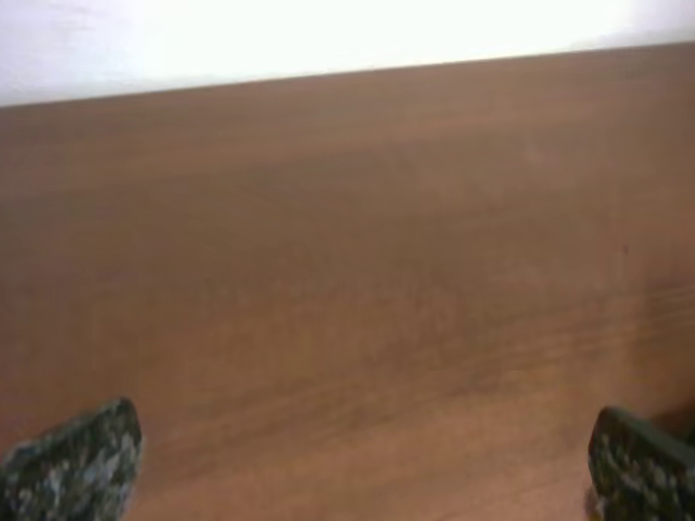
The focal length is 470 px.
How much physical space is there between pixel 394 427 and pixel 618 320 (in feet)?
0.639

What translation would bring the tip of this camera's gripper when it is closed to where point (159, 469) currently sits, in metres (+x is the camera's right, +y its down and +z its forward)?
(-0.111, 0.086, 0.178)

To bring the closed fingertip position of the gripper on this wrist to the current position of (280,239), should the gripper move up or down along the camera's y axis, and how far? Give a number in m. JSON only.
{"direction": "up", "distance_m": 0.051}

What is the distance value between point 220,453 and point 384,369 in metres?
0.113

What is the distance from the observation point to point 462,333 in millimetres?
336

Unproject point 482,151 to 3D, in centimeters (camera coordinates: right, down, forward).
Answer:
(14.0, -11.3, 47.7)

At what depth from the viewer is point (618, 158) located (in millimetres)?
478

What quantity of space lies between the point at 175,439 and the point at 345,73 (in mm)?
448

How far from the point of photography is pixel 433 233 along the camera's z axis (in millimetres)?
400

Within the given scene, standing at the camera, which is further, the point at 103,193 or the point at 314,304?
the point at 103,193

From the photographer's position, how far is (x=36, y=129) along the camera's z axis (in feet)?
1.568

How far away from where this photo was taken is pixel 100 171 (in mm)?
441

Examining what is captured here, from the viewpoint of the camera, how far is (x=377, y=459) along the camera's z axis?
0.913 feet

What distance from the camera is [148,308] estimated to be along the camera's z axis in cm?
34.5

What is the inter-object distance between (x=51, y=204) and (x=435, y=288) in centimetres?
33.0

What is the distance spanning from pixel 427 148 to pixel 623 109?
26.5 centimetres

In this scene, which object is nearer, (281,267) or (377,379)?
(377,379)

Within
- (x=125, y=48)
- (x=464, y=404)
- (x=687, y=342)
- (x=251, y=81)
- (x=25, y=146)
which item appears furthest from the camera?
(x=251, y=81)

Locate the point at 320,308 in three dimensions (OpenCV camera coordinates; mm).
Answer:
(-19, 36, 347)

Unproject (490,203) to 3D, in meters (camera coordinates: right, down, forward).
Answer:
(0.132, -0.053, 0.426)

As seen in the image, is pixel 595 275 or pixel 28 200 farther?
pixel 28 200

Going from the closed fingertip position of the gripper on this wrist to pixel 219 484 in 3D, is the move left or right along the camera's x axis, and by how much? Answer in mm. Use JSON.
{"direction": "left", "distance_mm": 77}

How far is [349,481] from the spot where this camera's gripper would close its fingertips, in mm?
199

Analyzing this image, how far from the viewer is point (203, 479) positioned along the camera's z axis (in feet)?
0.888

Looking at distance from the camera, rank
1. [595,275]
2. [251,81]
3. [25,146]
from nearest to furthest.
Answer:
[595,275], [25,146], [251,81]

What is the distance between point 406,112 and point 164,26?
0.263 meters

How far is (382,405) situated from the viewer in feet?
0.984
